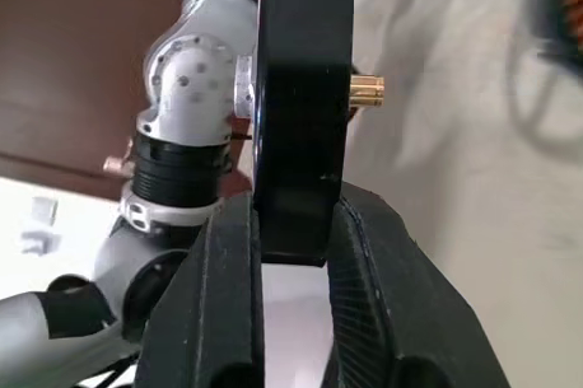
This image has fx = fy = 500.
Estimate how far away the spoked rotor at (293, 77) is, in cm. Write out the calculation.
Real size: about 1.6 cm
Edges: (256, 76), (349, 80)
Size in the image = sqrt((349 - 256)^2 + (80 - 76)^2) = 93 px
Distance = focal length * real size / size in the image = 500 * 1.6 / 93 = 8.6 cm
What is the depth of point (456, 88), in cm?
25.0
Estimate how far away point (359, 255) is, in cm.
7.2
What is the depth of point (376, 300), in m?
0.07
